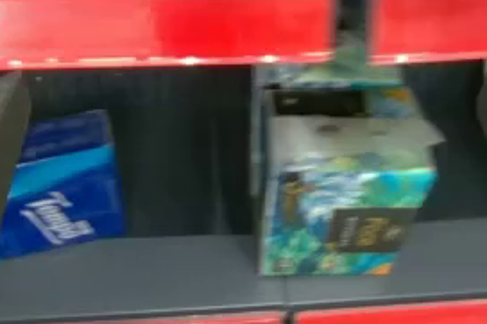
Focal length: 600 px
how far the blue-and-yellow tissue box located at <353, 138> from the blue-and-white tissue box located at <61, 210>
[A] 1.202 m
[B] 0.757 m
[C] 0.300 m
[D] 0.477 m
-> [C]
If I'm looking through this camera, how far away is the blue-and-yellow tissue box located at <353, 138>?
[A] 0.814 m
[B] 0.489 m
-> [B]
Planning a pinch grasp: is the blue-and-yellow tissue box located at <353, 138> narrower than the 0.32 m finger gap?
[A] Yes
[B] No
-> [A]
